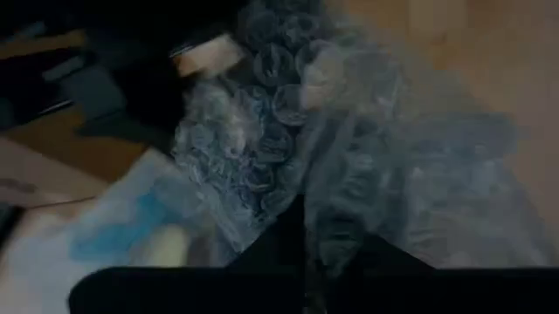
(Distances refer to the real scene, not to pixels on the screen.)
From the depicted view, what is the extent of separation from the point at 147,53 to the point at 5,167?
34.3 centimetres

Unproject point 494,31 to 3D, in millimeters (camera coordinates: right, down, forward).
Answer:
(164, -99, 215)

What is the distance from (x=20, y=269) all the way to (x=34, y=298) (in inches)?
3.10

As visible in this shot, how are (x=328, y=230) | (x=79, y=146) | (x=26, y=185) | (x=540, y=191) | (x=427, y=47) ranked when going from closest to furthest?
(x=328, y=230) → (x=540, y=191) → (x=427, y=47) → (x=79, y=146) → (x=26, y=185)

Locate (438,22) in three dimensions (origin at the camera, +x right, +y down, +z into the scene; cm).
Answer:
(13.8, -12.1, 24.6)

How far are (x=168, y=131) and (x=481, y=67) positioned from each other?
0.222 m

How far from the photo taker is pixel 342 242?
0.225 ft

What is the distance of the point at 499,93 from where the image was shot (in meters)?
0.191

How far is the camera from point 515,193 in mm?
161

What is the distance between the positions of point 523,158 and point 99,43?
220mm

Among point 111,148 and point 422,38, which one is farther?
point 111,148

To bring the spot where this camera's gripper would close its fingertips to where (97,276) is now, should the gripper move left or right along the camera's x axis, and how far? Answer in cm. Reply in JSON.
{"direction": "left", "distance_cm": 3.3}

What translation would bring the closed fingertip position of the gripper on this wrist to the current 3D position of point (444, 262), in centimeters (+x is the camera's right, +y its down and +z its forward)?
(8.3, 4.0, 5.1)

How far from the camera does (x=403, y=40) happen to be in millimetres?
254

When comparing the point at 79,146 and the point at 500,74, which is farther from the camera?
the point at 79,146

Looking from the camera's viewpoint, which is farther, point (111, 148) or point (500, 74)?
point (111, 148)

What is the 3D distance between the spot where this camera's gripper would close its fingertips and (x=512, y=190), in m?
0.135

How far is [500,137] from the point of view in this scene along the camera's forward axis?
0.178m

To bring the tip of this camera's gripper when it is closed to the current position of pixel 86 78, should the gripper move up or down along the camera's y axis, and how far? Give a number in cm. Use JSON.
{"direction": "up", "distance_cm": 4.7}

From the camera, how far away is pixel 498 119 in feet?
0.603

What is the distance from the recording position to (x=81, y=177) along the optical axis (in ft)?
1.044

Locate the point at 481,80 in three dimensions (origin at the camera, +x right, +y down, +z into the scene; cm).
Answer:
(14.4, -5.7, 20.2)

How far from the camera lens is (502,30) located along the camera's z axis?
8.35 inches

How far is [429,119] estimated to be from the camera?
20.4cm

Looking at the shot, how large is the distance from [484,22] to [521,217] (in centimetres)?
16.1

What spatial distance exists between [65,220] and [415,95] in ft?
1.507

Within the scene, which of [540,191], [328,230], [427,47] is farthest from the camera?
[427,47]
